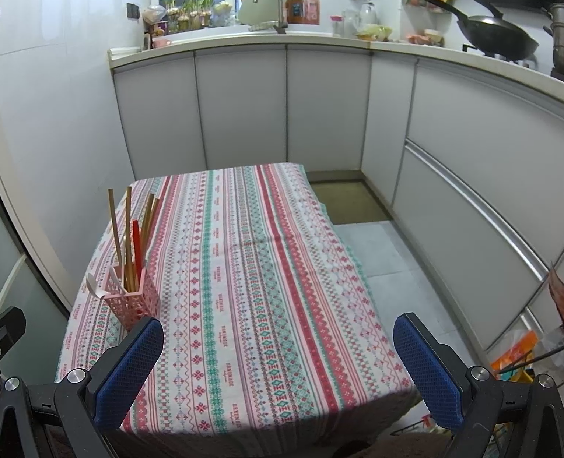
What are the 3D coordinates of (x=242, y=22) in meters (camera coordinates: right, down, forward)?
(-0.218, -1.181, 1.164)

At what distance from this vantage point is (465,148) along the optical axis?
2.062 ft

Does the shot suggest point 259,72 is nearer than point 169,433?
No

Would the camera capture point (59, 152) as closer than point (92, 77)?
Yes

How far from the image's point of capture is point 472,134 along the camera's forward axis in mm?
588

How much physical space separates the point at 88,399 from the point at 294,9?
6.361 ft

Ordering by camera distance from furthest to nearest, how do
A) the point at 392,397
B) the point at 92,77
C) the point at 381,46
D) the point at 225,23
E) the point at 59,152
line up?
the point at 225,23
the point at 381,46
the point at 92,77
the point at 59,152
the point at 392,397

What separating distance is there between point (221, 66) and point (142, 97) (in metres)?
0.390

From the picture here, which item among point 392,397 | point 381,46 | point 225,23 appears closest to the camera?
point 392,397

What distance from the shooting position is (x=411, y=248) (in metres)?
1.051

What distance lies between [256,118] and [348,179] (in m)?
0.639

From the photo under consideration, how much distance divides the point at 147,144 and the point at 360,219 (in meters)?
1.091

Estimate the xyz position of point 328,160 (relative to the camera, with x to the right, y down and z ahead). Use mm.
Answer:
(252, -375, 1402)

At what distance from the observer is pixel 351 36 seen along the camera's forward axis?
135.6cm

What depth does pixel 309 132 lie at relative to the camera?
1283 millimetres

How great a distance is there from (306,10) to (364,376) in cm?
192.6

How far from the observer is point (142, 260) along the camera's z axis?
0.387 m

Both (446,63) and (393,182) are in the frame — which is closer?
(446,63)

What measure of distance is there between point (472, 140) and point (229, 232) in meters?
0.729

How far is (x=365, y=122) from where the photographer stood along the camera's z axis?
1.291 m

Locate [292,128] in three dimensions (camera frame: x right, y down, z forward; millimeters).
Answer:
(52, -500, 1251)

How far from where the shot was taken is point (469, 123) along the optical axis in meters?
0.587

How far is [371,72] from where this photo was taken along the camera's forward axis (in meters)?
1.112
